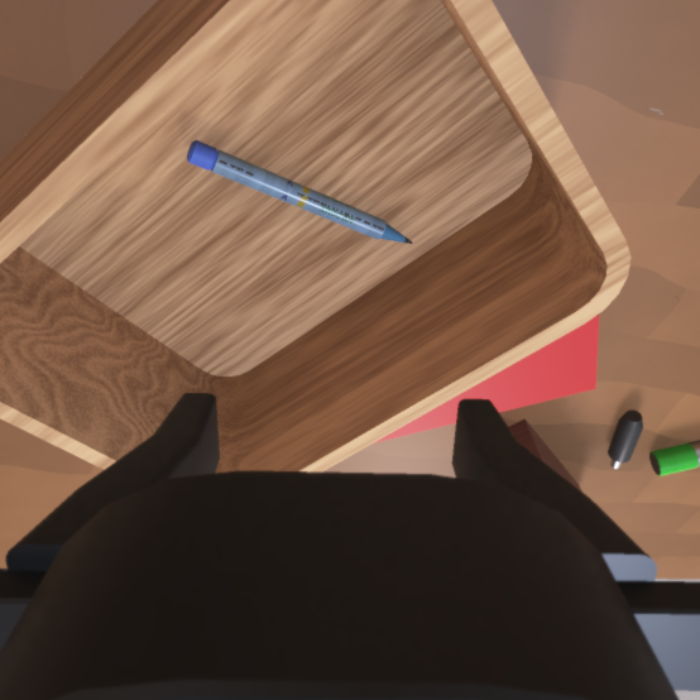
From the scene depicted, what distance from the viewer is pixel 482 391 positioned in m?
0.283

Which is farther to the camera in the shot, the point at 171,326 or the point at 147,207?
the point at 171,326

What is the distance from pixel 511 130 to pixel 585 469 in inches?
9.05

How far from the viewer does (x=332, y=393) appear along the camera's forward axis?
242mm

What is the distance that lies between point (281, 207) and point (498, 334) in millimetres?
89

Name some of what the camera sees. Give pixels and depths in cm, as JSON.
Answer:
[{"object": "pen", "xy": [291, 192], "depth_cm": 22.0}, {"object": "bin", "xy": [269, 269], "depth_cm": 25.0}, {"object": "plug", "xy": [626, 437], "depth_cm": 34.2}, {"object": "battery", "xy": [677, 458], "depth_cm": 36.3}]

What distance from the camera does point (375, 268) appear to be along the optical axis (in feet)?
0.839

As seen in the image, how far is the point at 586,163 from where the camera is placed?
238 mm

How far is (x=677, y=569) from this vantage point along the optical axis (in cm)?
49.0

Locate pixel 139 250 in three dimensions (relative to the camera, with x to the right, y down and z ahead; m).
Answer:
(-0.077, -0.036, 0.237)

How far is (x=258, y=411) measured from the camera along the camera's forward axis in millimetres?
266

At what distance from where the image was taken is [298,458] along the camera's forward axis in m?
0.234

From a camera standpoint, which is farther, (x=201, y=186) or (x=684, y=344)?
(x=684, y=344)

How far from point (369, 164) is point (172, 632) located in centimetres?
19.3

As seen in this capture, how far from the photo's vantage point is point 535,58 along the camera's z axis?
0.684 ft

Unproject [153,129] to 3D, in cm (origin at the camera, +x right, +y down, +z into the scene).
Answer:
(-6.3, -7.1, 20.7)

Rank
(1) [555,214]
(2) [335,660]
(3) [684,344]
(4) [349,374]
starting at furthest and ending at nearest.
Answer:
(3) [684,344]
(4) [349,374]
(1) [555,214]
(2) [335,660]

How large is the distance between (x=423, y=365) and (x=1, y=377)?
13.3cm
